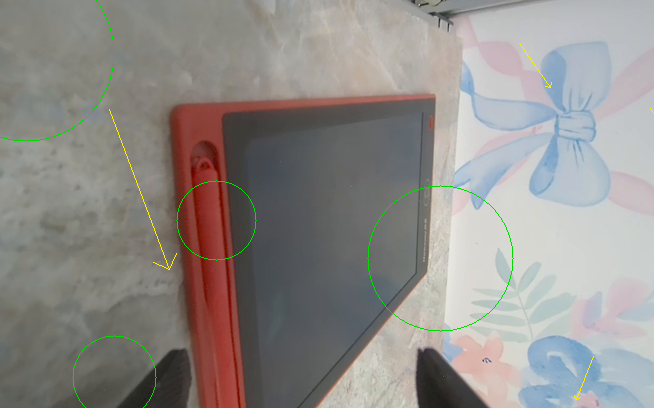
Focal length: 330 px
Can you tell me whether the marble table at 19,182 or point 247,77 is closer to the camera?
the marble table at 19,182
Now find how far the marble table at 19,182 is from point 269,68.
83 mm
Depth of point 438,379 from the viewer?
85 mm
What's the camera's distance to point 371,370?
239 mm
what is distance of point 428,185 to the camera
281 mm
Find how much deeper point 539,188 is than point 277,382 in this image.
199 mm
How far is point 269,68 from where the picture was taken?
121 mm
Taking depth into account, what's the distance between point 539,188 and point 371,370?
247 mm
